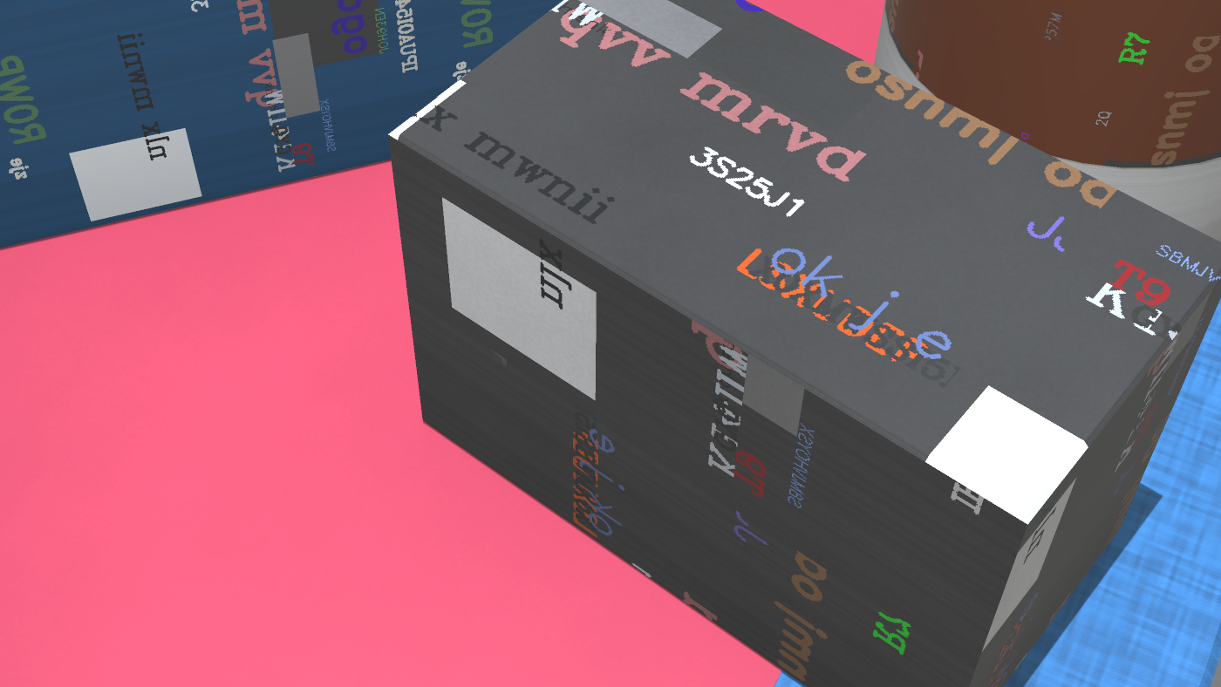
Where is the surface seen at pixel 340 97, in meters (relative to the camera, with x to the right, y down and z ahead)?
(-0.058, -0.053, 0.363)

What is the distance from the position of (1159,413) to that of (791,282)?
0.072 m

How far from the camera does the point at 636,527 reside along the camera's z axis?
0.996ft

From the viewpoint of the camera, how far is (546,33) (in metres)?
0.291

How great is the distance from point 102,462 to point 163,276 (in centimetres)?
4.8

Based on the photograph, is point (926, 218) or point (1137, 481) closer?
point (926, 218)

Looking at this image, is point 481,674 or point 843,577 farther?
point 481,674

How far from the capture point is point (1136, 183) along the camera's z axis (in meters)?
0.330

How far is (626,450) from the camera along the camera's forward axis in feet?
0.947

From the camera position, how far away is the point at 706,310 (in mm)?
251

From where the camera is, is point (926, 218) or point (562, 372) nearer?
point (926, 218)

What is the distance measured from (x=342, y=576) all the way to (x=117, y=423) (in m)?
0.059

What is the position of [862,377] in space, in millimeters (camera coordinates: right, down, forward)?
(36, 5, 244)

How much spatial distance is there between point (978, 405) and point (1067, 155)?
0.341ft

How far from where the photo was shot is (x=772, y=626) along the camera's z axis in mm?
293

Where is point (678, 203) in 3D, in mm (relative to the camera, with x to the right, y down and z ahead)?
(11, -22, 266)

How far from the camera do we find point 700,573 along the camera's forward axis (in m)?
0.299

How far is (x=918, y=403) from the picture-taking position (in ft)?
0.790

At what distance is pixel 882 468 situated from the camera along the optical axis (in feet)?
0.798

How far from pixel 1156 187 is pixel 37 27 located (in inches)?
8.57

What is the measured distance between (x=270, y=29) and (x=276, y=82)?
14 millimetres
